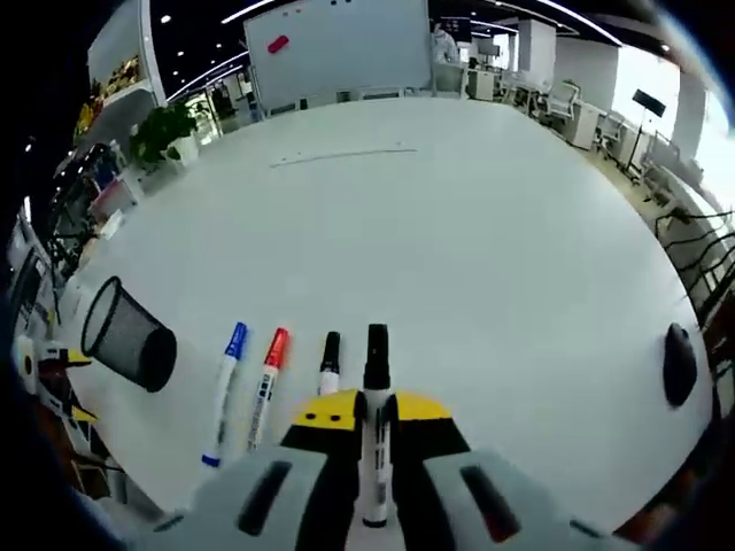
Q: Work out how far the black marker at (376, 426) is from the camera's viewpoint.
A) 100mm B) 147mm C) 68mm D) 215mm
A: A
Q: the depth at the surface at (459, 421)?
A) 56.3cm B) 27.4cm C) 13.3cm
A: C
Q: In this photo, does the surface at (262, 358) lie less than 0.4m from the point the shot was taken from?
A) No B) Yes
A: B
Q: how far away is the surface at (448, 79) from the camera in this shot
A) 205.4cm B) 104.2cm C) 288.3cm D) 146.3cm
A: D
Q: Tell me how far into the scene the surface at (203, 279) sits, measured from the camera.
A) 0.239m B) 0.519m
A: A
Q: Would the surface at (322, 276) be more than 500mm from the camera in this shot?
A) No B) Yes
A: A
